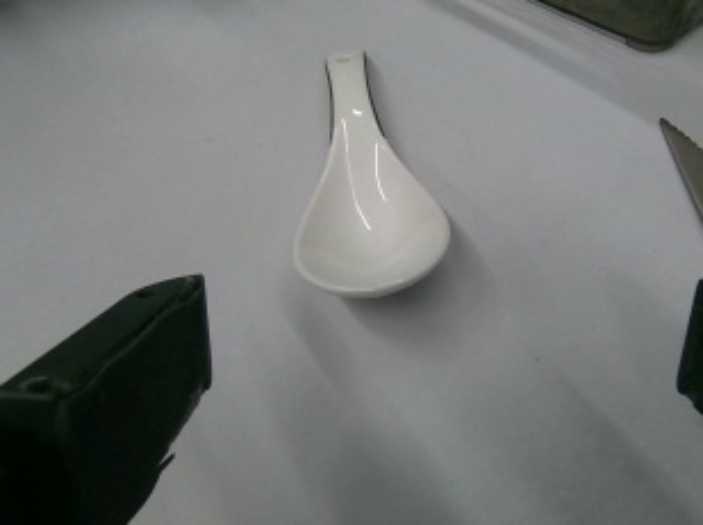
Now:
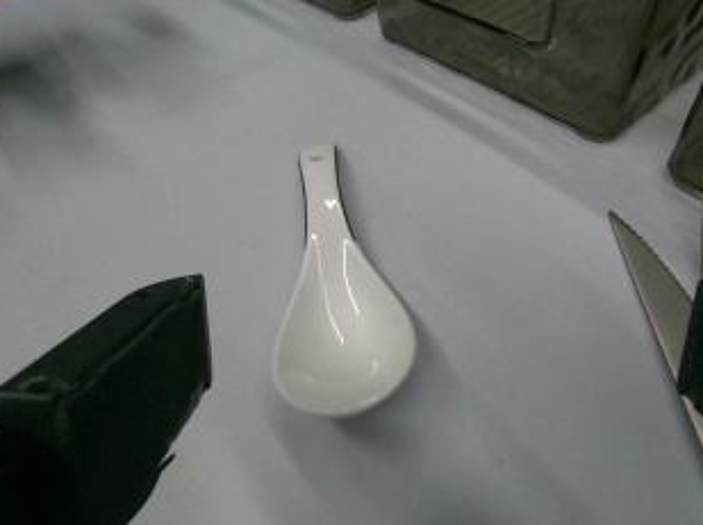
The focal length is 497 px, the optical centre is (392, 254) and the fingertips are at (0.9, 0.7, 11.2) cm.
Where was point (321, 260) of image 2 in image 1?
[349, 152]
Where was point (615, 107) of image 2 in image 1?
[670, 15]
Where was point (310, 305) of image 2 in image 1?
[336, 194]
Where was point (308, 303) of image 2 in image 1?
[333, 192]
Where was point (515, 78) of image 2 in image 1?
out of view
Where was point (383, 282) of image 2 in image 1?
[415, 180]
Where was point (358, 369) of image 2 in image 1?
[384, 253]
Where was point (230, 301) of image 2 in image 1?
[250, 200]
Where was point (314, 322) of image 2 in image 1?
[339, 209]
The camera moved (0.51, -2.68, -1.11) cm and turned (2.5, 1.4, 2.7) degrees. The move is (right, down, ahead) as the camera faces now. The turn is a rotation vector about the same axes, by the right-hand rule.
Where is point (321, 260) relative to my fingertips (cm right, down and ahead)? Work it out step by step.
In image 1: (349, 152)
Lens distortion: small
Without the rotation = (349, 152) rotated by (-2.5, -1.4, -2.7) degrees = (333, 177)
Disparity in y = 177 − 260 = -83 px
Pixels from centre = 177 − 254 = -77 px
Depth = (focal length × move down − pixels from centre × move ahead) ÷ disparity = (497 × (-2.68) − (-77) × (-1.11)) ÷ (-83) = (-1331.96 − 85.47) ÷ (-83) = -1417.43 ÷ (-83) = 17.1 cm
Right of the camera = (x − centre x) × depth ÷ focal length = (321 − 392) × 17.1 ÷ 497 = -2.4 cm
Down from the camera = (y − centre y) × depth ÷ focal length = (260 − 254) × 17.1 ÷ 497 = 0.2 cm
From the fingertips = (right, down, depth) − fingertips = (-2.4, 0.2, 17.1) − (0.9, 0.7, 11.2) = (-3.3, -0.5, 5.9) cm
Would the fingertips close on that exact spot? no
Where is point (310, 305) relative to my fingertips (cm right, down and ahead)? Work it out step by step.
In image 1: (336, 194)
Lens distortion: small
Without the rotation = (336, 194) rotated by (-2.5, -1.4, -2.7) degrees = (322, 219)
Disparity in y = 219 − 305 = -86 px
Pixels from centre = 219 − 254 = -35 px
Depth = (focal length × move down − pixels from centre × move ahead) ÷ disparity = (497 × (-2.68) − (-35) × (-1.11)) ÷ (-86) = (-1331.96 − 38.85) ÷ (-86) = -1370.81 ÷ (-86) = 15.9 cm
Right of the camera = (x − centre x) × depth ÷ focal length = (310 − 392) × 15.9 ÷ 497 = -2.6 cm
Down from the camera = (y − centre y) × depth ÷ focal length = (305 − 254) × 15.9 ÷ 497 = 1.6 cm
From the fingertips = (right, down, depth) − fingertips = (-2.6, 1.6, 15.9) − (0.9, 0.7, 11.2) = (-3.5, 0.9, 4.7) cm
Would the fingertips close on that exact spot? no
